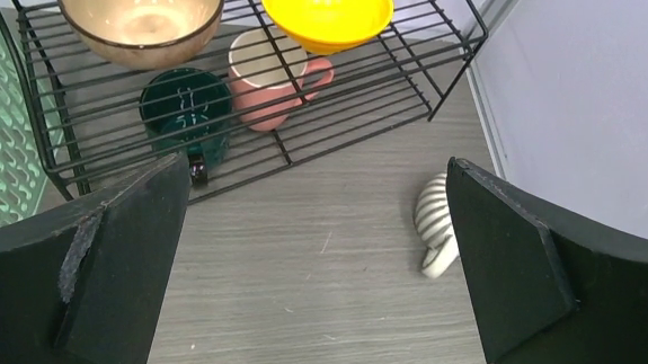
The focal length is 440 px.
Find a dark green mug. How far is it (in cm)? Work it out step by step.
Position in the image: (185, 97)
Edge pixels: (151, 82), (226, 149)
Apparent size = √((226 - 151)² + (149 - 82)²) = 101 px
Real size ≈ 9.9 cm
Distance from the camera = focal length × real size / apparent size = 440 × 9.9 / 101 = 43.1 cm
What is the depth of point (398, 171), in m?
0.552
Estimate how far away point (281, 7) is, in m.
0.422
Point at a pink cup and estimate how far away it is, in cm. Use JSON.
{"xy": [258, 77], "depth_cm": 45.5}
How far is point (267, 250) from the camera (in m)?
0.471
